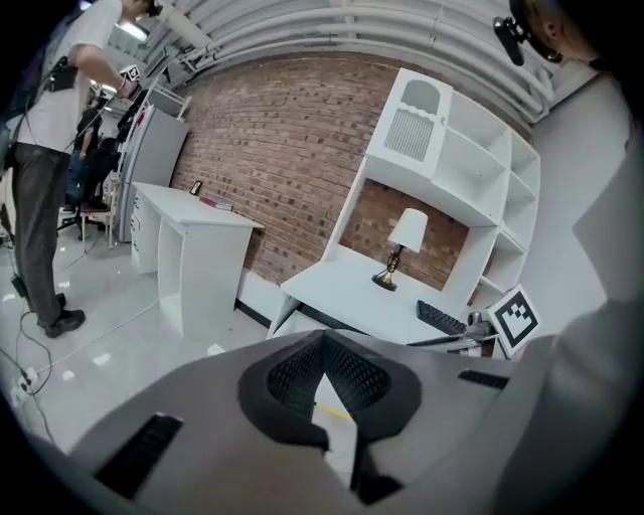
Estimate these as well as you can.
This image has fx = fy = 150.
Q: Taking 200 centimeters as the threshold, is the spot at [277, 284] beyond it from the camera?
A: Nope.
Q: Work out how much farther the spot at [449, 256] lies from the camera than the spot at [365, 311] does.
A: 43.0 centimeters.
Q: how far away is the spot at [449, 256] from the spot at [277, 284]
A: 119.7 centimeters.
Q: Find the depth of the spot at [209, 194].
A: 116.3 centimeters.
